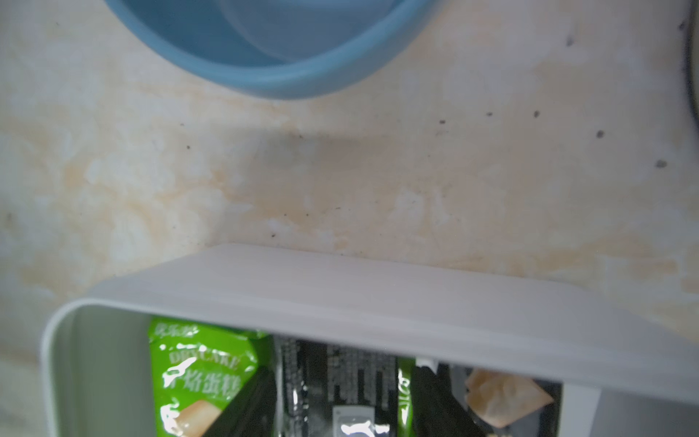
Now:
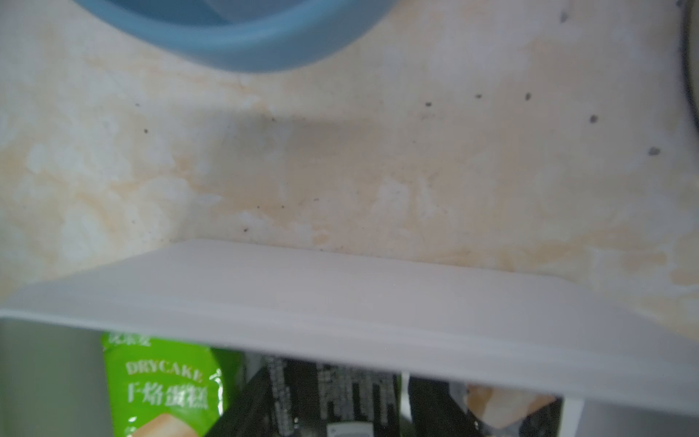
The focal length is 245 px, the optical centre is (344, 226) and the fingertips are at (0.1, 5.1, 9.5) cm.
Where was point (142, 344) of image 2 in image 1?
[185, 336]
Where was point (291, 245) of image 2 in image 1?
[314, 249]
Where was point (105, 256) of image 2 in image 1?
[148, 257]
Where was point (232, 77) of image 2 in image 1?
[265, 101]
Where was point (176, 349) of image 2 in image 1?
[215, 340]
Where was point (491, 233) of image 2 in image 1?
[502, 240]
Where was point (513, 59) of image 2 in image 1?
[522, 80]
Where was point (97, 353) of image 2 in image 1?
[144, 344]
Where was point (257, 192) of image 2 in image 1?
[285, 201]
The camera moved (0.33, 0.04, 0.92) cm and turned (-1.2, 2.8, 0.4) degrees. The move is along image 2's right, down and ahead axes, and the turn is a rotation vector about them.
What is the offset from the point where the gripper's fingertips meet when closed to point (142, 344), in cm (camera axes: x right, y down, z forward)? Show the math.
Match in image 1: (185, 336)
Lens distortion: small
Corrected for the turn = (185, 336) rotated by (1.2, -2.8, -0.4) degrees = (170, 335)
Disparity in x = 170 - 142 = 28 px
Pixels from centre = 170 - 344 = -174 px
Depth = (focal length · move right - pixels from centre · move ahead) / disparity = (245 · 0.33 - (-174) · 0.92) / 28 = (80.85 - (-160.08)) / 28 = 240.93 / 28 = 8.6 cm
Right of the camera ≈ -7.1 cm
Down from the camera ≈ 3.9 cm
From the fingertips = (right, down, depth) - fingertips = (-7.1, 3.9, 8.6) - (0.1, 5.1, 9.5) = (-7.2, -1.2, -0.9) cm
Is that point where the fingertips would close? no
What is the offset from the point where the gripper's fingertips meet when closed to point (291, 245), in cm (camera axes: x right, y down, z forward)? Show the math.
Match in image 1: (314, 249)
Lens distortion: small
Corrected for the turn = (314, 249) rotated by (1.2, -2.8, -0.4) degrees = (302, 244)
Disparity in x = 302 - 291 = 11 px
Pixels from centre = 302 - 344 = -42 px
Depth = (focal length · move right - pixels from centre · move ahead) / disparity = (245 · 0.33 - (-42) · 0.92) / 11 = (80.85 - (-38.64)) / 11 = 119.49 / 11 = 10.9 cm
Right of the camera = (x - centre x) · depth / focal length = (291 - 344) · 10.9 / 245 = -2.4 cm
Down from the camera = (y - centre y) · depth / focal length = (245 - 226) · 10.9 / 245 = 0.8 cm
From the fingertips = (right, down, depth) - fingertips = (-2.4, 0.8, 10.9) - (0.1, 5.1, 9.5) = (-2.5, -4.3, 1.4) cm
Is that point where the fingertips would close? no
